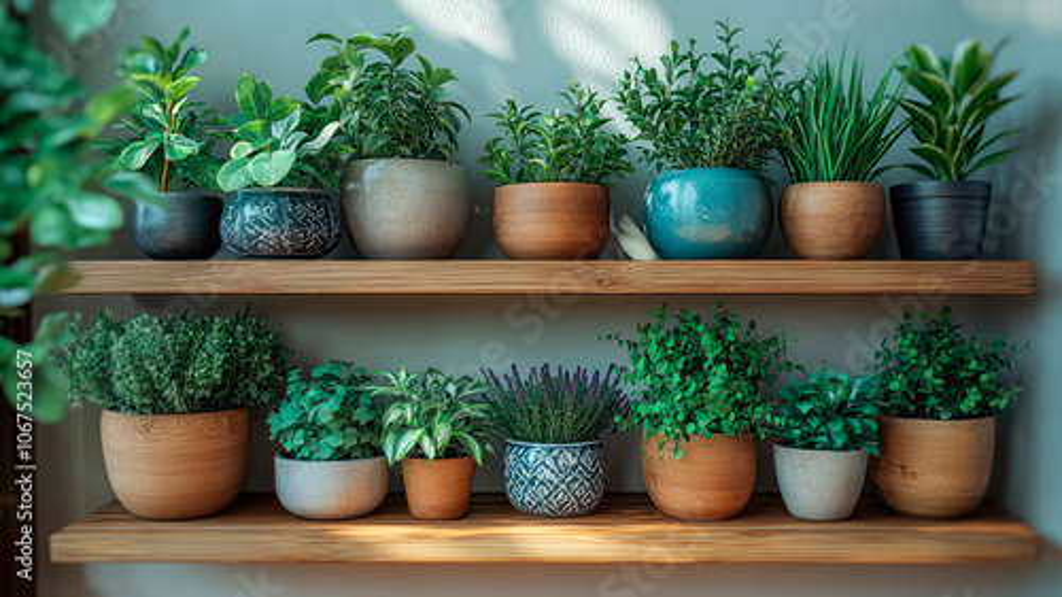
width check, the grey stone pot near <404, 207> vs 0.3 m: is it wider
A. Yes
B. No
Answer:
B
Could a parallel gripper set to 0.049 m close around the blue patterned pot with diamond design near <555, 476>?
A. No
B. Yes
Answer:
A
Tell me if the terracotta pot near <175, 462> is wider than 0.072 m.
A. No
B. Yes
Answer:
B
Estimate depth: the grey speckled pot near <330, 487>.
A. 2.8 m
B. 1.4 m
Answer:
B
